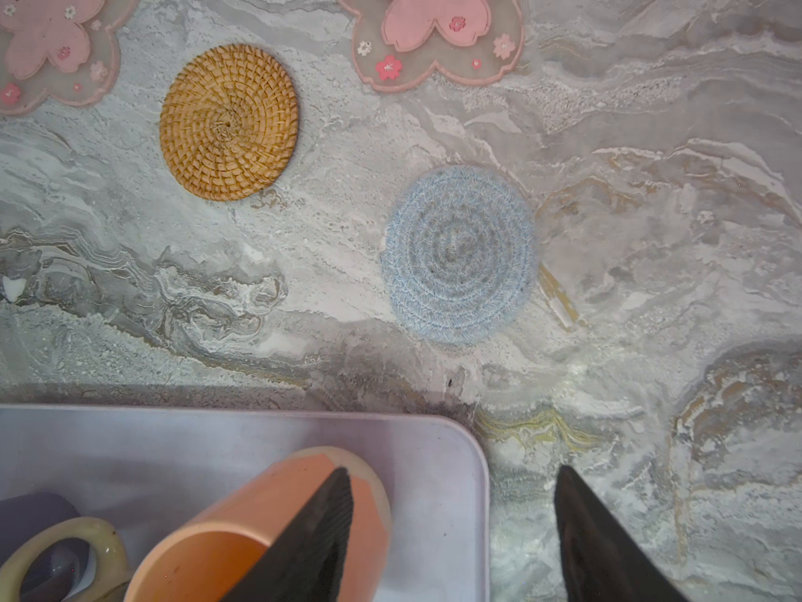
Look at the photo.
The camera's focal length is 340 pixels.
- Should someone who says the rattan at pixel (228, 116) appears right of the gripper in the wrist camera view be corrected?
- yes
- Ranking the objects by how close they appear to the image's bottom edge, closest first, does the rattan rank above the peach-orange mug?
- no
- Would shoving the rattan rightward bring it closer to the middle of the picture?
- yes
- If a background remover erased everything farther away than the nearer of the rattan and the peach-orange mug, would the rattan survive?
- no
